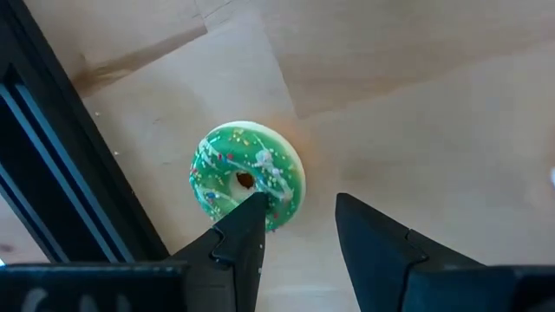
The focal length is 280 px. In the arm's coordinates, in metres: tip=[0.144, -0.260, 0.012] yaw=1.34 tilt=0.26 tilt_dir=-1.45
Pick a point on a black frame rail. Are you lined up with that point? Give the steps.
Black frame rail: pixel (52, 156)
Spot straight below the gripper: (306, 205)
Error right in the picture ≈ -0.117 m
Error up in the picture ≈ 0.012 m
Picture right, in the arm's axes = (cos(yaw), sin(yaw)) = (cos(1.34), sin(1.34)) = (0.229, 0.973)
Picture up, in the arm's axes = (-sin(yaw), cos(yaw)) = (-0.973, 0.229)
Move = error right × picture right + error up × picture up = -0.117 × (0.229, 0.973) + 0.012 × (-0.973, 0.229) = (-0.038, -0.111) m
Goal = tip + move = (0.144, -0.260) + (-0.038, -0.111) = (0.106, -0.371) m
Distance to move = √((-0.038)² + (-0.111)²) = 0.117 m
Lined up (within 0.02 m)? 0.117 ≥ 0.02, so no
